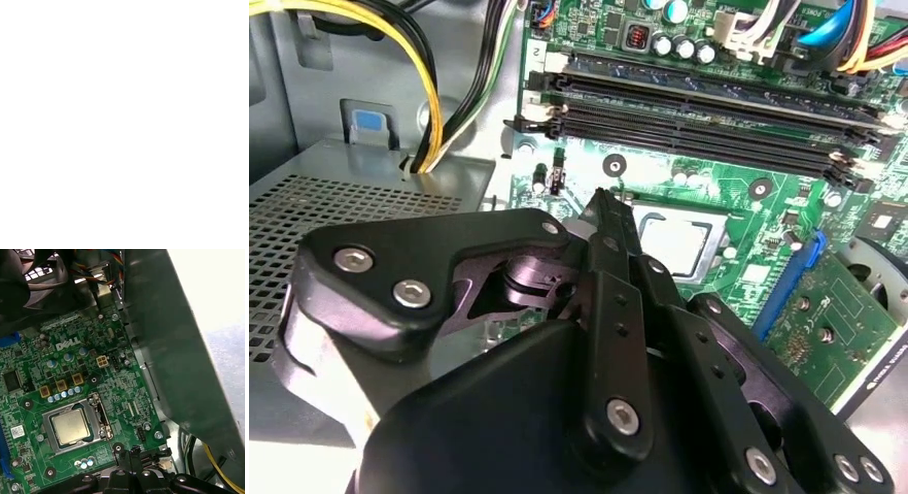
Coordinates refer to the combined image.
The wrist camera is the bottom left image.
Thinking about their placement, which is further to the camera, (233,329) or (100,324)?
(100,324)

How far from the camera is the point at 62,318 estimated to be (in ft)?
0.715

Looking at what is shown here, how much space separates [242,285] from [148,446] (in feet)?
0.571

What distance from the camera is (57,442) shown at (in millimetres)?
205

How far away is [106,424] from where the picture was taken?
0.682ft

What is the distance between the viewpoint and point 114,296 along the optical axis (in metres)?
0.226

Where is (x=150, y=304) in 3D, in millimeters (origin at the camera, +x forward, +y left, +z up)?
(124, -17, 41)

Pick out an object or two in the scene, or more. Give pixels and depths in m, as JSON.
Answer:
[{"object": "green motherboard", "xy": [30, 401], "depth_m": 0.211}]

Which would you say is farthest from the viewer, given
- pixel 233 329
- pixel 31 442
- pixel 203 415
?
pixel 31 442

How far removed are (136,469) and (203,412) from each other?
5.1cm

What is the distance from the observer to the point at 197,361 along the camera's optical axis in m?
0.084

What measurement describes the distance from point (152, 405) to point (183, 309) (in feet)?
0.476

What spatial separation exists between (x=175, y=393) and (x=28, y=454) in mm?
167

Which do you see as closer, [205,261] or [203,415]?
[205,261]

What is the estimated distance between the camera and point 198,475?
0.207 metres

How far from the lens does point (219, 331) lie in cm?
7.4

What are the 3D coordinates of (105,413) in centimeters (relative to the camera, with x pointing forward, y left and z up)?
(20.7, 1.8, -4.3)

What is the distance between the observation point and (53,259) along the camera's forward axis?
14.1cm
